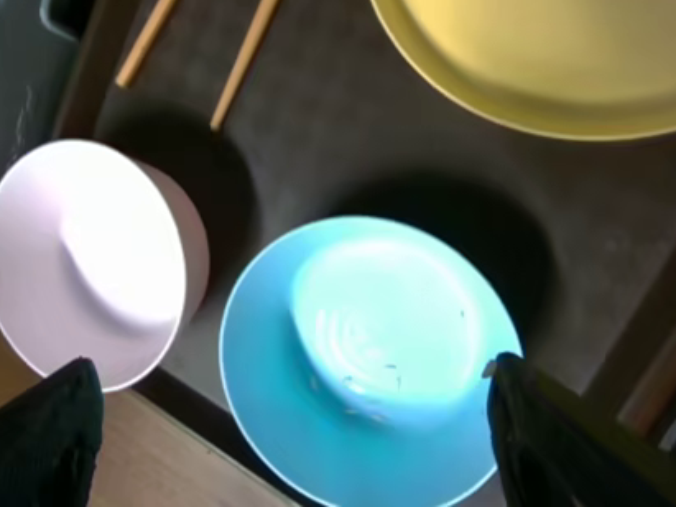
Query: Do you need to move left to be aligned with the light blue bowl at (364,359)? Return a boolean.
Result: false
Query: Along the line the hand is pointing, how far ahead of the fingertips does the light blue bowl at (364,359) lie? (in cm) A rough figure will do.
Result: 13
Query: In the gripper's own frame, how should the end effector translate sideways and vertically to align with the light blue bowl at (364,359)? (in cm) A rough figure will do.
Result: 4 right, 10 down
